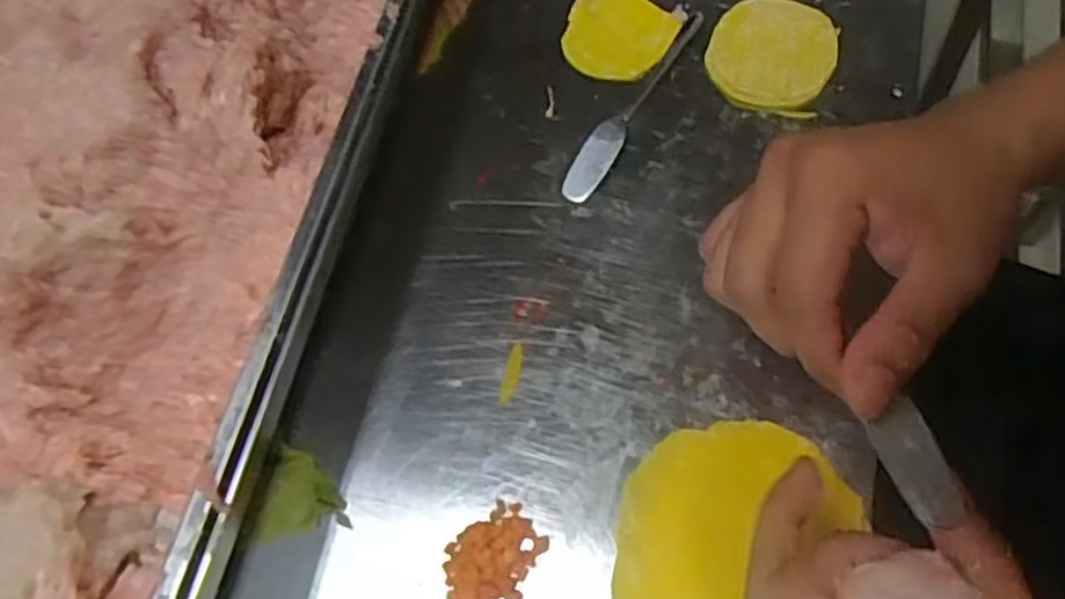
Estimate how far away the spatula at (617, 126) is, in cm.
45.4
